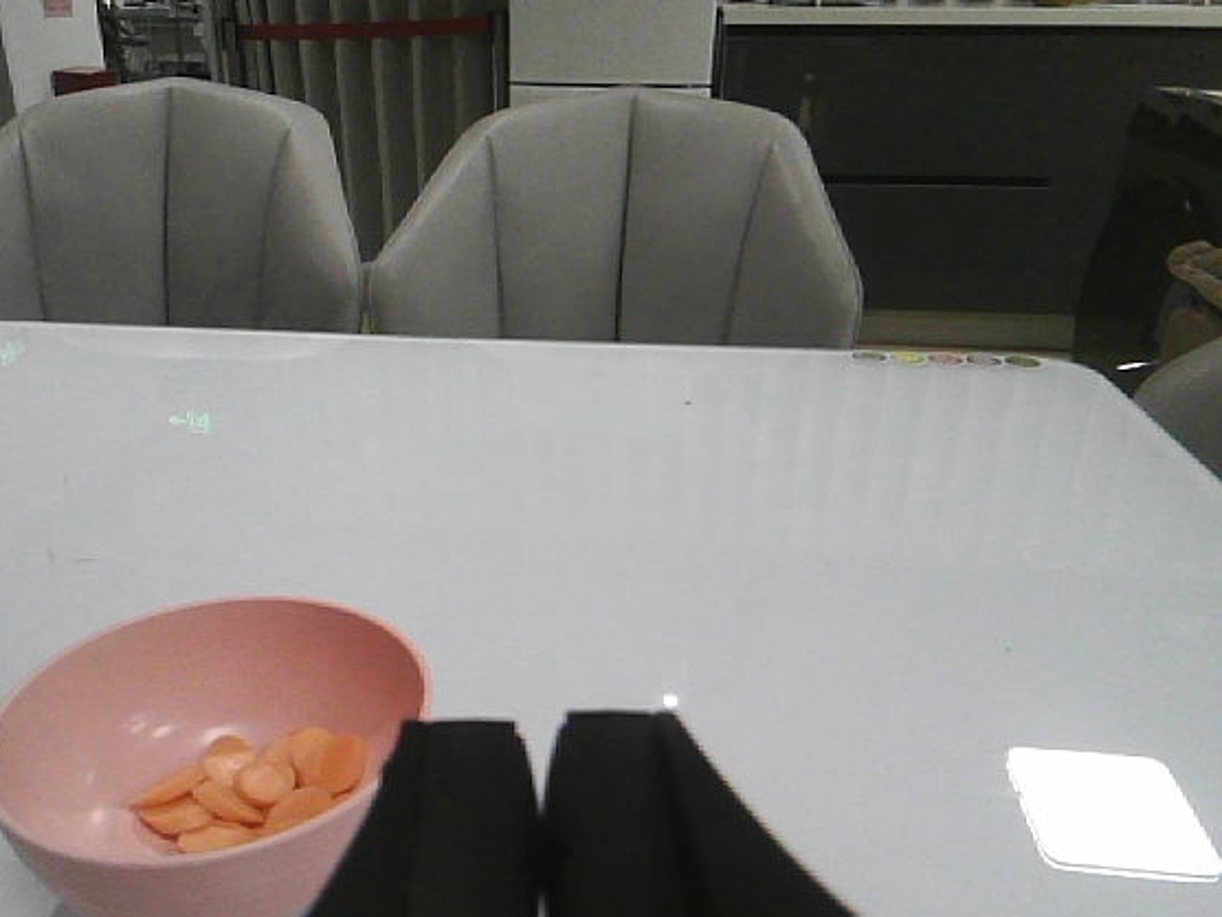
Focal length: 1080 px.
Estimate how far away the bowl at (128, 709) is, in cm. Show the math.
Physical span ≈ 12.4 cm
Opposite edges: (90, 915), (277, 599)
Span in pixels = √((277 − 90)² + (915 − 599)²) = 367 px
Distance from the camera = focal length × physical span / span in pixels = 1080 × 12.4 / 367 = 36.5 cm
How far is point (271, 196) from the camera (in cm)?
114.6
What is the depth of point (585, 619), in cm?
49.7
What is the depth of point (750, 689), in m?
0.45
